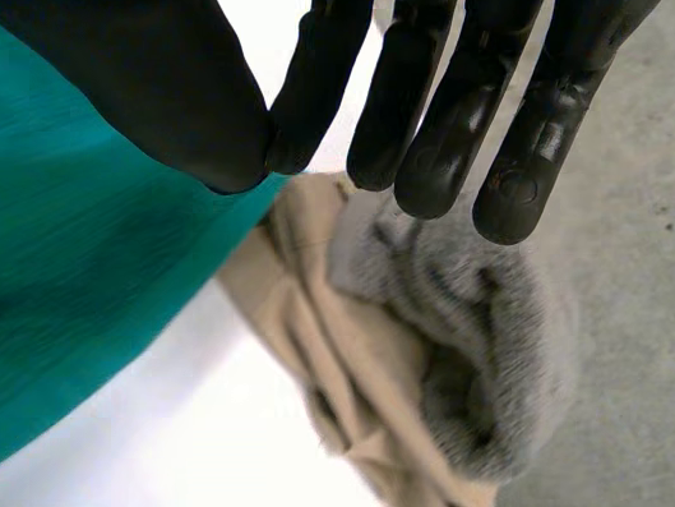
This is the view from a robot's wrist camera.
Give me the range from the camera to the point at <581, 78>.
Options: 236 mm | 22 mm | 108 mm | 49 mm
108 mm
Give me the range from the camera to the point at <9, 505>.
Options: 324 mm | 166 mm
166 mm
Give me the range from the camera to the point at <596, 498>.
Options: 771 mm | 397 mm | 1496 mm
771 mm
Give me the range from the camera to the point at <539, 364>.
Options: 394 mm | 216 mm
216 mm
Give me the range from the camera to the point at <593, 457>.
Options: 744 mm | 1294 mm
744 mm
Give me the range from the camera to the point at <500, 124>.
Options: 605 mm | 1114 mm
605 mm
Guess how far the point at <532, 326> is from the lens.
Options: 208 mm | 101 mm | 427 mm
208 mm
